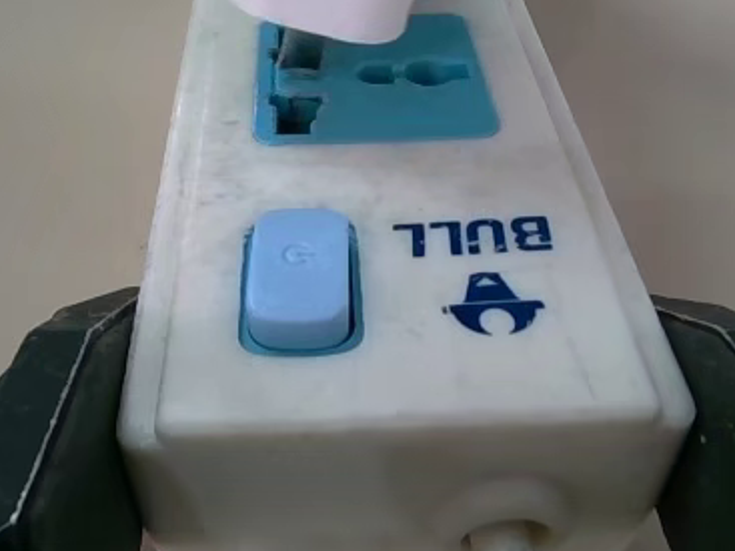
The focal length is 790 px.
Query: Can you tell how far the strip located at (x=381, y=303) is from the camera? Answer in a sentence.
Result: The camera is 3.2 inches from the strip located at (x=381, y=303).
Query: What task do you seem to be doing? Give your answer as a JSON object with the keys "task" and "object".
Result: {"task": "gripping or holding a power strip, possibly while something is plugged in or unplugged", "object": "white power strip"}
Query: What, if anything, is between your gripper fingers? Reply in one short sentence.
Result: A white power strip with blue parts is between my dark gripper fingers.
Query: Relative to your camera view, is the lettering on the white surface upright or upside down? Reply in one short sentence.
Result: The lettering is upside down in my view.
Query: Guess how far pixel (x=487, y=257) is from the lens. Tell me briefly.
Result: 3.4 inches, roughly.
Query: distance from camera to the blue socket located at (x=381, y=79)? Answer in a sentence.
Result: The blue socket located at (x=381, y=79) sits about 4.4 inches away.
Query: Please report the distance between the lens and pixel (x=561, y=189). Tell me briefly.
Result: About 3.7 inches from the camera.
